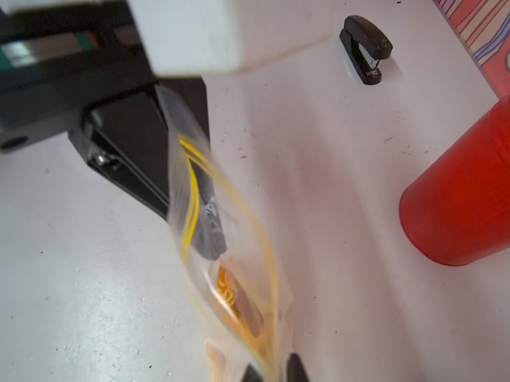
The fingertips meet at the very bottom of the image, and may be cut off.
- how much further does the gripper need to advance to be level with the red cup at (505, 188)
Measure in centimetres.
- 12.7 cm
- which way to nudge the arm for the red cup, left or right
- Right
